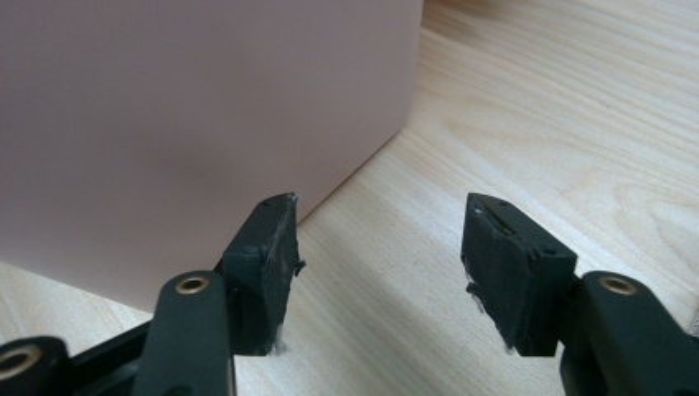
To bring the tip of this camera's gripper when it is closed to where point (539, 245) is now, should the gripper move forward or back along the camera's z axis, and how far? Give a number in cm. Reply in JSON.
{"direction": "back", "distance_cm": 4.2}

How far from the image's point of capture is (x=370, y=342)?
0.128m

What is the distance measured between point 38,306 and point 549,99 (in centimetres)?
24.8

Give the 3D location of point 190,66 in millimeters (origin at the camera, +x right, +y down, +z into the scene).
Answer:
(-33, -27, 74)

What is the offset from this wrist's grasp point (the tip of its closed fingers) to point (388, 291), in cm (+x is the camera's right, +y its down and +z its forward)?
(0.6, 2.9, 2.5)

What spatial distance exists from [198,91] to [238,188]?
0.99 inches

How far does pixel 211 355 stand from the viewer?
0.051 meters

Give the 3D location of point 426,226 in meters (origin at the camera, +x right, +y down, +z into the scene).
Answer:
(0.032, 0.012, 0.149)

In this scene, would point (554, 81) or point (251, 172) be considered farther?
point (554, 81)

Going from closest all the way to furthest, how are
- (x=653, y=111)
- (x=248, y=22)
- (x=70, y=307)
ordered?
(x=248, y=22)
(x=70, y=307)
(x=653, y=111)

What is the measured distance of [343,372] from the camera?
0.124 metres

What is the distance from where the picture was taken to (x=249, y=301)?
0.071 m

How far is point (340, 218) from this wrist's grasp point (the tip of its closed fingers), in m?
0.044

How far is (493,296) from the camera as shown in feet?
0.279

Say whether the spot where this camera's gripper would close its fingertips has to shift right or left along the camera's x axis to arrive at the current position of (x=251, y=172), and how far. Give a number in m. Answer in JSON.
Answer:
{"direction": "left", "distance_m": 0.034}

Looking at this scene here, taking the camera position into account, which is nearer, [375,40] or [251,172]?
[251,172]

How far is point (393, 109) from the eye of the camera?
0.514 ft

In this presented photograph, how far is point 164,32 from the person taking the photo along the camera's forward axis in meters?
0.066

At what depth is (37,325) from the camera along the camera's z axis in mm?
142

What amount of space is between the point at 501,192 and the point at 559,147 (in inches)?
1.49

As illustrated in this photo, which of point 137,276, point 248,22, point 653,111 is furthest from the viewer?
point 653,111

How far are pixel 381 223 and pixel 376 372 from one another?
57mm

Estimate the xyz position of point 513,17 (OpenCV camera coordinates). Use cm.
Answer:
(9.8, -10.8, 21.2)

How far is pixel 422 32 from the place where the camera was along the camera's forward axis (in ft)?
0.698

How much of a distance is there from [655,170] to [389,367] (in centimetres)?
14.0

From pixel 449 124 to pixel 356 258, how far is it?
0.082 m
